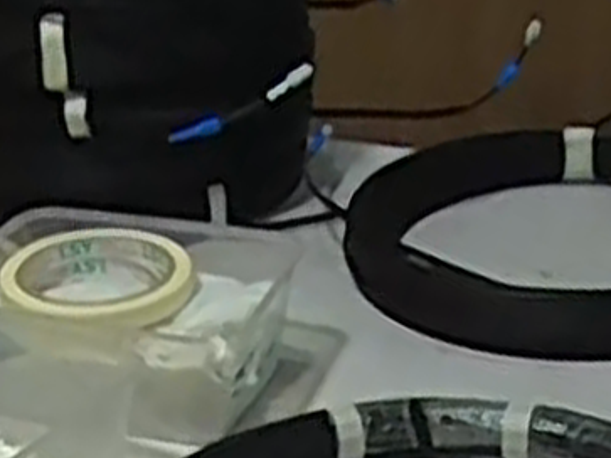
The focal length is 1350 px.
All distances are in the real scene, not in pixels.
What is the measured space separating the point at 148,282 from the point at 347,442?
160mm

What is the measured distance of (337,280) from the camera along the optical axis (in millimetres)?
824

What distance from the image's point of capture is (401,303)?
76.3 cm

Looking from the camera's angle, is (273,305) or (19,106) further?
(19,106)

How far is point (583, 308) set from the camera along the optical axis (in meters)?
0.71

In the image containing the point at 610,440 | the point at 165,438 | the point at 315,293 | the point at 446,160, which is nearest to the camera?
the point at 610,440

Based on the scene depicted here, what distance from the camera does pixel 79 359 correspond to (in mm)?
656

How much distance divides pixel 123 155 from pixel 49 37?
3.24 inches

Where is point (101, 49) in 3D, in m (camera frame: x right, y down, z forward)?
(-0.118, -0.103, 0.806)

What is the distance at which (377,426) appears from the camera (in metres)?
0.62

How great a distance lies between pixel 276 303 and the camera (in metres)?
0.72

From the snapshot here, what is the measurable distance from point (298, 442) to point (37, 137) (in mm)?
298

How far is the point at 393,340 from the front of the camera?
77.1cm

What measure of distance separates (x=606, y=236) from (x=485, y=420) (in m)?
0.37

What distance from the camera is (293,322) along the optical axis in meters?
0.78

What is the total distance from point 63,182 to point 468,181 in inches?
11.21

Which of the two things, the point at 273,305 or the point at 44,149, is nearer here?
the point at 273,305

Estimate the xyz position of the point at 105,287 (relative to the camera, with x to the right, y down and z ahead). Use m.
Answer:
(-0.107, 0.032, 0.732)

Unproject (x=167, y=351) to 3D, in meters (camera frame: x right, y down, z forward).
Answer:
(-0.066, 0.058, 0.644)

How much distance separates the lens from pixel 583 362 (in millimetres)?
718

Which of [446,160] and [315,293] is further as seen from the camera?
[446,160]

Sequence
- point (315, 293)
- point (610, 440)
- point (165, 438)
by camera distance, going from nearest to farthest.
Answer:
point (610, 440)
point (165, 438)
point (315, 293)

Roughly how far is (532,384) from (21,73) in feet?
1.15
